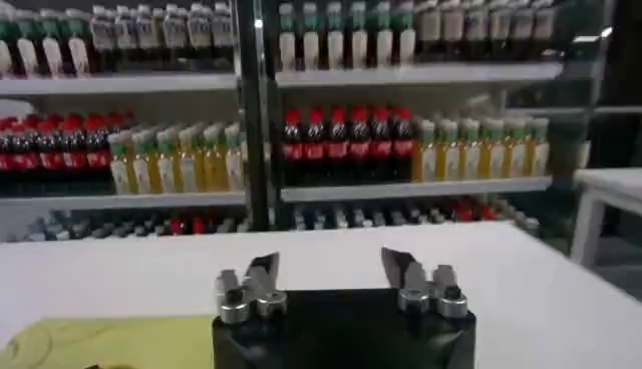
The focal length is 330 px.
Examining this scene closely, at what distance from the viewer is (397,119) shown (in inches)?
41.76

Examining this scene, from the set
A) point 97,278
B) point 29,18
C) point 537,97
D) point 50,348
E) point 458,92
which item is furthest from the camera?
point 458,92

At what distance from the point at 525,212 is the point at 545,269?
0.948 meters

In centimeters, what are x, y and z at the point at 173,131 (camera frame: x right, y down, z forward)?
(-49.5, -19.2, 107.5)

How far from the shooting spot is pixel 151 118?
51.08 inches

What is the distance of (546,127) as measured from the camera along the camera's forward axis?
1.066 m

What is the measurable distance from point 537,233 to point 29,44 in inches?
67.70

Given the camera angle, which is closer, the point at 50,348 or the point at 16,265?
the point at 50,348

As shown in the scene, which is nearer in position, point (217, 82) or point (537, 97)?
point (217, 82)

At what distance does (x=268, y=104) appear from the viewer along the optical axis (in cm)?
98.5

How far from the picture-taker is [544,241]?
45.72 inches

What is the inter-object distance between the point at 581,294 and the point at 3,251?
0.817 metres

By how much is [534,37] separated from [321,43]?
0.667 m

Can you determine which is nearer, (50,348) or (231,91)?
(50,348)

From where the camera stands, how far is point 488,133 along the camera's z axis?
42.03 inches

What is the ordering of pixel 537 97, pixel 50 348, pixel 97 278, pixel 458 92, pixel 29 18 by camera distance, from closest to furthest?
pixel 50 348
pixel 97 278
pixel 29 18
pixel 537 97
pixel 458 92

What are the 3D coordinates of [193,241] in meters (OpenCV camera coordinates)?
(-0.217, 0.082, 0.545)

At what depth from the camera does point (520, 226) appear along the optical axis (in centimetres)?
114.4

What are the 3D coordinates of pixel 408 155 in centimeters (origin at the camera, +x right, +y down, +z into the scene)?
(27.2, -11.4, 108.1)

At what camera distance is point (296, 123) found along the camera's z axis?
104.8 centimetres

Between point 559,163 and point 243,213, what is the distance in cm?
109.2

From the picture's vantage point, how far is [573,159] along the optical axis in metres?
1.008

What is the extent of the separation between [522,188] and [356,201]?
1.853ft
